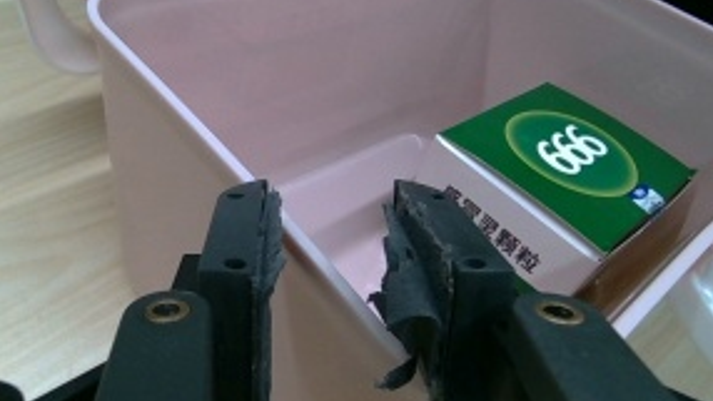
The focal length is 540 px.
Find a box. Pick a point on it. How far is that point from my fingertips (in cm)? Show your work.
Where the fingertips would meet: pixel (332, 237), depth: about 11.4 cm
Box: pixel (557, 178), depth: about 20.5 cm
Ahead = object depth - fingertip depth = 20.5 - 11.4 = 9.1 cm
Right of the fingertips: about 9.3 cm
Down from the fingertips: about -1.7 cm
Straight-line distance = sqrt(ahead^2 + right^2 + down^2) = sqrt(9.1^2 + 9.3^2 + (-1.7)^2) = 13.1 cm
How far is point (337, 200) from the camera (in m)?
0.281
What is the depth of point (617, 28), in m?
0.236
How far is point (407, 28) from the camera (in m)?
0.266
